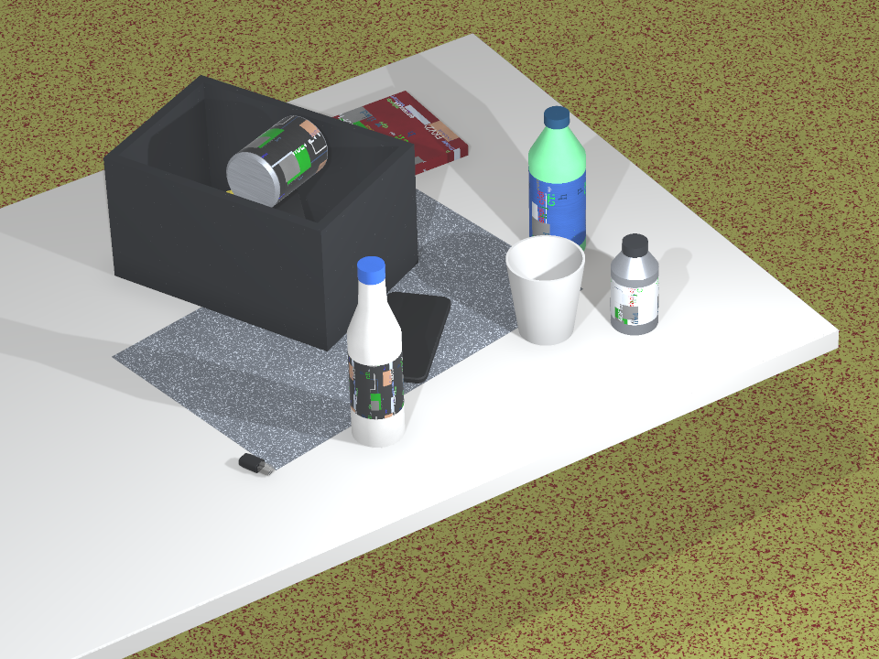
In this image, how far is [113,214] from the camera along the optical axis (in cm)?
435.7

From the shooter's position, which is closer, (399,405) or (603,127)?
(399,405)

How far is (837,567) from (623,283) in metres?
0.914

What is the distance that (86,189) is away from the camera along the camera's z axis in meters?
4.558

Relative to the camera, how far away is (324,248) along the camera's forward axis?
420.3 cm

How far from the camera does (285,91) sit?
5.984 m

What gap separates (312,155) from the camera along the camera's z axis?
169.95 inches

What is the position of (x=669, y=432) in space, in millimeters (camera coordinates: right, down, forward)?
(326, 146, 5263)

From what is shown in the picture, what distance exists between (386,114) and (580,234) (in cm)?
36.8

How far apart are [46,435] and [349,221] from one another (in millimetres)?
420

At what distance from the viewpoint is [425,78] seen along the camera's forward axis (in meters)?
4.737

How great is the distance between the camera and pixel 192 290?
4.354 metres

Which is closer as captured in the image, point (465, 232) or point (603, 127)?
point (465, 232)

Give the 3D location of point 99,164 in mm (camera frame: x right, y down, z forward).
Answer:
(-533, -259, 5831)

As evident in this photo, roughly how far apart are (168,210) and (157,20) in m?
1.903

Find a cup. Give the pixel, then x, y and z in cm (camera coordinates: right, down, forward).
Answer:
(545, 286), at (12.0, -4.8, 421.9)

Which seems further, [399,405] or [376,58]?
[376,58]

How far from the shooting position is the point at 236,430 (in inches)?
164.36
